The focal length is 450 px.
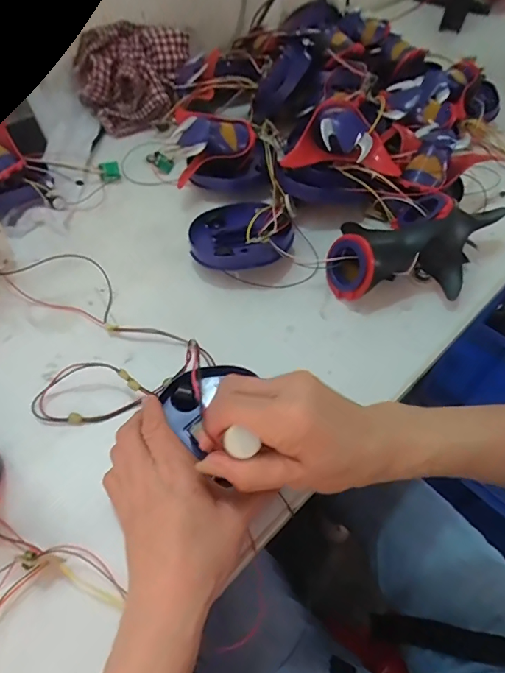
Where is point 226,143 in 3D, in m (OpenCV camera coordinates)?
(-0.030, -0.221, 0.515)

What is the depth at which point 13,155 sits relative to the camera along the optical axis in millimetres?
494

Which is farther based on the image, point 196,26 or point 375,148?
point 196,26

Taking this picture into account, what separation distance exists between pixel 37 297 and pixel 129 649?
0.323m

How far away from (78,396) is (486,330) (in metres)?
0.525

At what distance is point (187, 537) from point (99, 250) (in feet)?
1.101

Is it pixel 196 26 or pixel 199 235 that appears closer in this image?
pixel 199 235

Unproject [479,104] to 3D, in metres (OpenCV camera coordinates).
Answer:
(0.316, -0.323, 0.627)

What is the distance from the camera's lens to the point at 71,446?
35.7 cm

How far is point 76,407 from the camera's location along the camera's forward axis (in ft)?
1.238

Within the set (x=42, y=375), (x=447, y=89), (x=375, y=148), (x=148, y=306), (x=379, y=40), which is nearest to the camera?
(x=42, y=375)

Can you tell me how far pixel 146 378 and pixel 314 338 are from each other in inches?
6.35

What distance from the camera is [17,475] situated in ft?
1.130

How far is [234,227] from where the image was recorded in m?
0.498

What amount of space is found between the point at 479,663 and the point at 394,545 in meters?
0.123

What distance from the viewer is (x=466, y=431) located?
0.293 m

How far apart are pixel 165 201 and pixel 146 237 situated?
0.211 ft

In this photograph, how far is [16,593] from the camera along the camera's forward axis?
0.298 meters

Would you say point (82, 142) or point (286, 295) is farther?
point (82, 142)

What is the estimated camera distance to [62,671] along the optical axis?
0.912 ft

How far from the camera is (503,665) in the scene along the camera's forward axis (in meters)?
0.390

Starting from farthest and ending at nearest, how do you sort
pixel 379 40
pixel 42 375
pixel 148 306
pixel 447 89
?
pixel 379 40 → pixel 447 89 → pixel 148 306 → pixel 42 375

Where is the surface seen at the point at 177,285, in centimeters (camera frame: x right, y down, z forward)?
(-7.6, -5.2, 45.8)
